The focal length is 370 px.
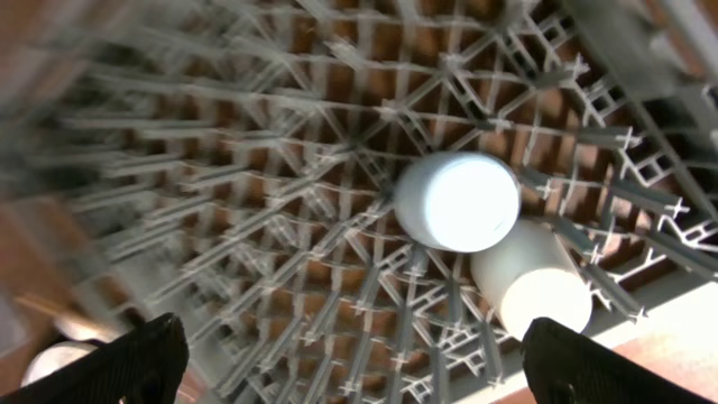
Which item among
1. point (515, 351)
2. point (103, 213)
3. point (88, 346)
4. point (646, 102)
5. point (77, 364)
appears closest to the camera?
point (77, 364)

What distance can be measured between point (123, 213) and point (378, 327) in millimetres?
307

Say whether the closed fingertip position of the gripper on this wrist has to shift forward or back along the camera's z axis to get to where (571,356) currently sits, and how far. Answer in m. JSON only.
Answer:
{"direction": "back", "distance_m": 0.020}

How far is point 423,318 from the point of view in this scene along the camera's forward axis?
35.5 centimetres

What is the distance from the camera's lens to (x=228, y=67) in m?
0.344

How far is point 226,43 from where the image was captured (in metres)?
0.338

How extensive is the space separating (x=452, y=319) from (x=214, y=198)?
0.878 ft

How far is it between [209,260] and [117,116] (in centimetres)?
17.8

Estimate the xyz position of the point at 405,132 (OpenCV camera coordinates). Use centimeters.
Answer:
(4.4, -6.1, 32.3)

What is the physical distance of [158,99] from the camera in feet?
1.207

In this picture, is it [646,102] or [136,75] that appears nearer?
[646,102]

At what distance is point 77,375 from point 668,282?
0.403m

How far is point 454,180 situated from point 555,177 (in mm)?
148

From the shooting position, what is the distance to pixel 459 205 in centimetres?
21.0

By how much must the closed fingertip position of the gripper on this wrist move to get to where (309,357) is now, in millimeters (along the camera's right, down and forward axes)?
(-51, 136, 302)

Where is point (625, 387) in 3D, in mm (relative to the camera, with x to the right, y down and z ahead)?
(46, 32, 61)

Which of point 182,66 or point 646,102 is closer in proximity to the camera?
point 646,102

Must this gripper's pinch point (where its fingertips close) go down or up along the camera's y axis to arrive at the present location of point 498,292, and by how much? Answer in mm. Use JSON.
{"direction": "down", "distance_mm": 29}

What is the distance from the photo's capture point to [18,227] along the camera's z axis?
47.0 cm

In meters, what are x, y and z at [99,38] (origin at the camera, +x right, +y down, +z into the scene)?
(-0.221, -0.140, 0.310)

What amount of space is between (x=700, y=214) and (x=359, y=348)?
32.1 centimetres

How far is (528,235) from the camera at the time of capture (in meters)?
0.280

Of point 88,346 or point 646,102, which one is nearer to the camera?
point 646,102

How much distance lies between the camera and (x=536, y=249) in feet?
0.840

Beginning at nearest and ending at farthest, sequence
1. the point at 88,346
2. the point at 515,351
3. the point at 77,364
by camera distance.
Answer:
the point at 77,364 < the point at 515,351 < the point at 88,346

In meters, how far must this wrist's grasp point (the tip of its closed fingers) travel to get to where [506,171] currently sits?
0.154

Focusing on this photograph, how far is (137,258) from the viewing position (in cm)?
39.1
